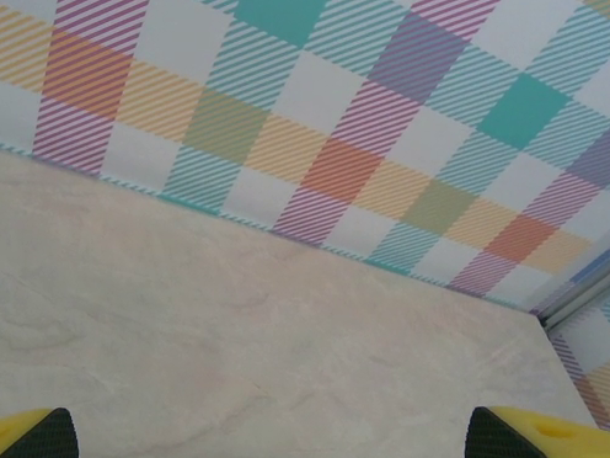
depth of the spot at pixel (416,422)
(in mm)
592 mm
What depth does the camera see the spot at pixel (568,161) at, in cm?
73.6 cm
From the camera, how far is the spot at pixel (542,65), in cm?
62.7 cm
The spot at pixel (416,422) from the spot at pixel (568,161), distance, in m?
0.440 m
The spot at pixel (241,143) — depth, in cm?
63.7 cm
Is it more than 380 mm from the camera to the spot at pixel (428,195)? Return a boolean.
True
